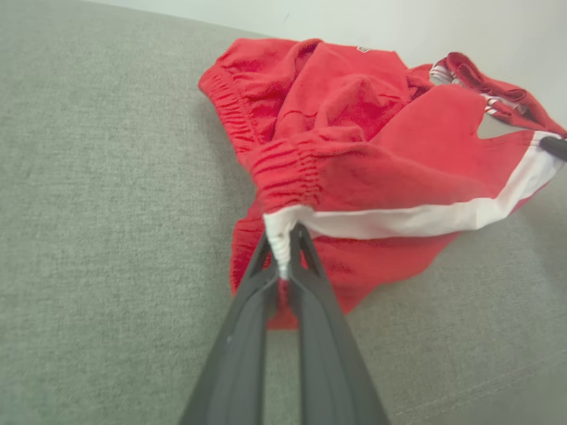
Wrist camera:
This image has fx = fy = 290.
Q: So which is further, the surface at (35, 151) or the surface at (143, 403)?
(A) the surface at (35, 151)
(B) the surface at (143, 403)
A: (A)
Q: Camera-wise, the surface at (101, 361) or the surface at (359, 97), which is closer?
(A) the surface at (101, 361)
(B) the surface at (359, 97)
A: (A)
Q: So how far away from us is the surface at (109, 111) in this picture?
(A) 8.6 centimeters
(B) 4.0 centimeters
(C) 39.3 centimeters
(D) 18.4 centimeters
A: (D)
